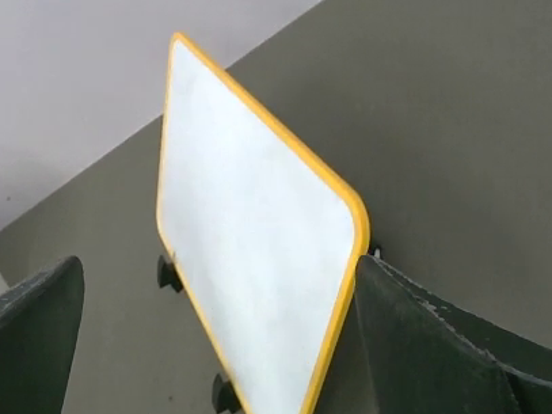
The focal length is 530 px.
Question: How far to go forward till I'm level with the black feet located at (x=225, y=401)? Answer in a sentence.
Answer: Projected onto the approach axis, the distance from the fingertips to the black feet located at (x=225, y=401) comes to 0.060 m.

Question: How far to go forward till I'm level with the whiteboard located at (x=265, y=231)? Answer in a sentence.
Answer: Projected onto the approach axis, the distance from the fingertips to the whiteboard located at (x=265, y=231) comes to 0.123 m.

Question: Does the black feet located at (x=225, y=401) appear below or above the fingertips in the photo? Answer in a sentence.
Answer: In the photo, the black feet located at (x=225, y=401) is below the fingertips.

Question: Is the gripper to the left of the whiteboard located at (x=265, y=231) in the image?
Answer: yes

